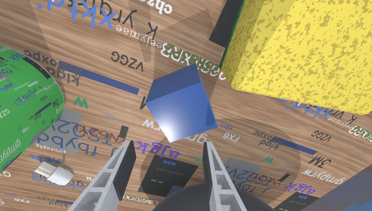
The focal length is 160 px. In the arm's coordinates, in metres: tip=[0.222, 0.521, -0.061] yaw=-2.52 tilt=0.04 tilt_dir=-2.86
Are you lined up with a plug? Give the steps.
Plug: pixel (54, 173)
Going straight down, the gripper lands at: (170, 134)
Gap right in the image ≈ -0.132 m
Gap up in the image ≈ -0.080 m
Image right, in the arm's axes = (cos(yaw), sin(yaw)) = (cos(-2.52), sin(-2.52)) = (-0.813, -0.582)
Image up, in the arm's axes = (-sin(yaw), cos(yaw)) = (0.582, -0.813)
Move = gap right × image right + gap up × image up = -0.132 × (-0.813, -0.582) + (-0.080) × (0.582, -0.813) = (0.061, 0.142) m
Goal = tip + move = (0.222, 0.521) + (0.061, 0.142) = (0.283, 0.663) m
Distance to move = √(0.061² + 0.142²) = 0.155 m
Lined up (within 0.02 m)? 0.155 ≥ 0.02, so no
